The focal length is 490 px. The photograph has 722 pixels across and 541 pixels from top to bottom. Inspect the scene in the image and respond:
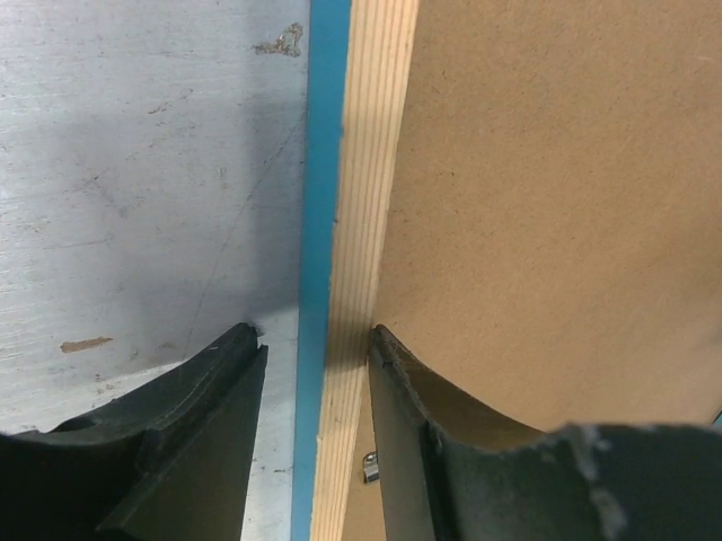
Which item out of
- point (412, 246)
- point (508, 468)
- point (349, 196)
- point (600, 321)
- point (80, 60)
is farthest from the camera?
point (600, 321)

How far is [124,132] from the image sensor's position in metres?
0.103

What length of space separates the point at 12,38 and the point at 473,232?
0.413 feet

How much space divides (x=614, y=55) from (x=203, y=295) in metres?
0.135

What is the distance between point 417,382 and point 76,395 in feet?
0.328

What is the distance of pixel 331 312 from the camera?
138 millimetres

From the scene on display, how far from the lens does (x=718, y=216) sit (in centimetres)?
21.6

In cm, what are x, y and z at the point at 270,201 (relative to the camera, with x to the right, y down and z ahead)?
(-2.4, -1.8, 12.7)

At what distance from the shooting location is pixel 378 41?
104mm

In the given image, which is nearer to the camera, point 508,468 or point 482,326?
point 508,468

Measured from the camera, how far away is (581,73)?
0.467 ft

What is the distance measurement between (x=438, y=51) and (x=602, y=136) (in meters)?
0.070

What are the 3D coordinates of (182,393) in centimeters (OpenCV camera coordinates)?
(-3.3, 2.3, 8.6)

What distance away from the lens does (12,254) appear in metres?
0.105

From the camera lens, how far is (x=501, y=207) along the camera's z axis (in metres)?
0.156

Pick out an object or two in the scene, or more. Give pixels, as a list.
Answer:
- small metal clip [369,466]

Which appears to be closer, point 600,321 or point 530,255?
point 530,255

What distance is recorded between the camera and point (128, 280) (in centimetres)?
12.1
